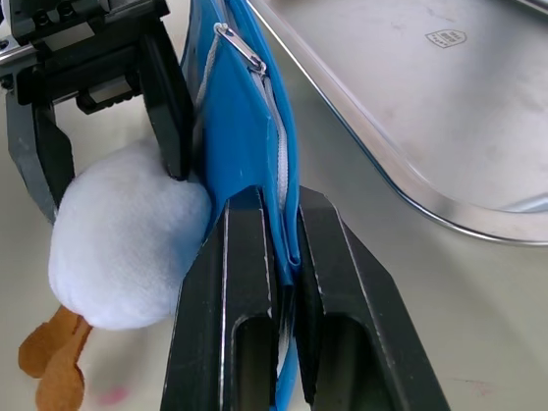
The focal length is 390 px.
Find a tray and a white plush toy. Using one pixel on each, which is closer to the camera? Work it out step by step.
Tray: at (417, 37), depth ~ 26.7 cm
White plush toy: at (132, 224), depth ~ 11.3 cm
Depths: 11.3 < 26.7
Answer: white plush toy
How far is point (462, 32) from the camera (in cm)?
26.6
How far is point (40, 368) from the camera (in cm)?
13.9
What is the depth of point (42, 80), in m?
0.156
